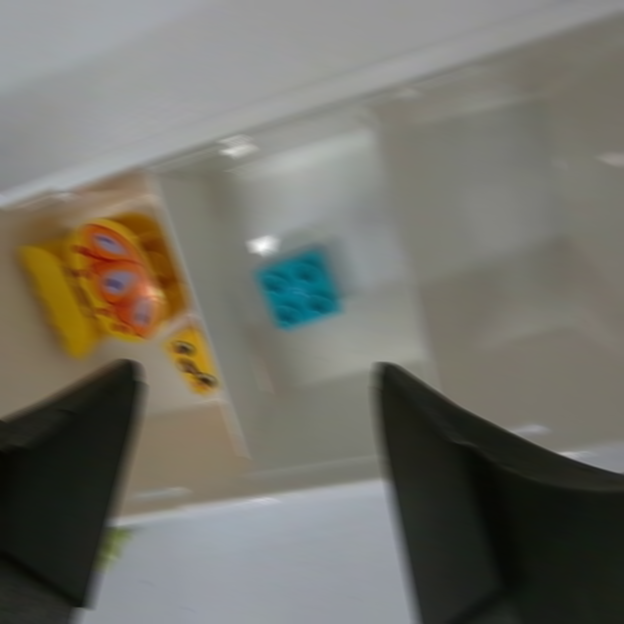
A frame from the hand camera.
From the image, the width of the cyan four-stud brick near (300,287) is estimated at 1.3 in.
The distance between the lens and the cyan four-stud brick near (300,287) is 9.6 in.
